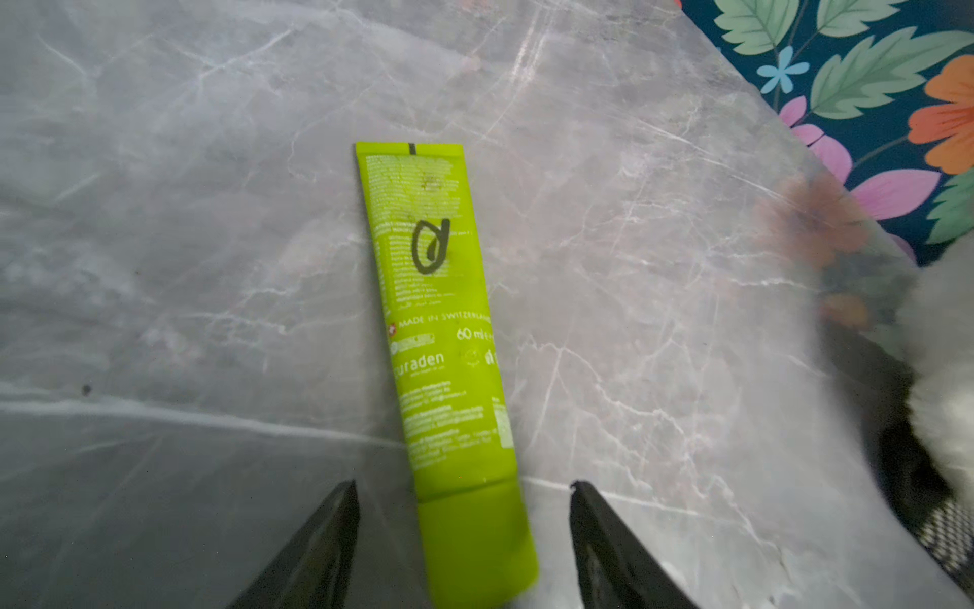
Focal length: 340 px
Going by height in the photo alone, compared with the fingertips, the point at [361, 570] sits lower.
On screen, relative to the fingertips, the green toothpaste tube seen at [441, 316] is higher.
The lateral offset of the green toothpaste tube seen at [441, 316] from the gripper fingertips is 0.010 metres left.
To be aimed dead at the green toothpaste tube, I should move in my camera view up.
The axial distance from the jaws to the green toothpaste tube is 0.027 metres.
